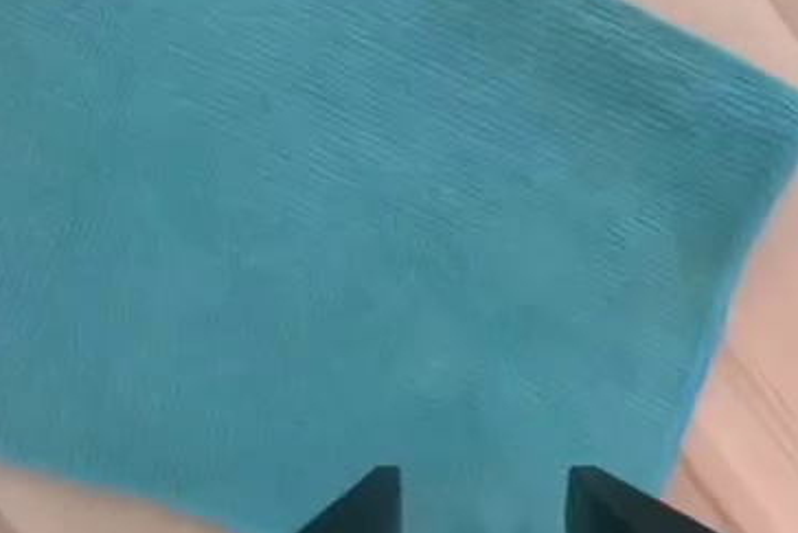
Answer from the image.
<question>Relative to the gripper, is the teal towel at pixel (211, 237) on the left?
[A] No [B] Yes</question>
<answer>[B] Yes</answer>
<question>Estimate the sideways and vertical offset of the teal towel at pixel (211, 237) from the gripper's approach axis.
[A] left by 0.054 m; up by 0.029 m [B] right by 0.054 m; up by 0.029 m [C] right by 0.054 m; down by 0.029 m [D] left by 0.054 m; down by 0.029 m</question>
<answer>[A] left by 0.054 m; up by 0.029 m</answer>
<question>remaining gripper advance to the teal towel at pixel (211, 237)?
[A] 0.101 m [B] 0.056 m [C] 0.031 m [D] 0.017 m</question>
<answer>[B] 0.056 m</answer>
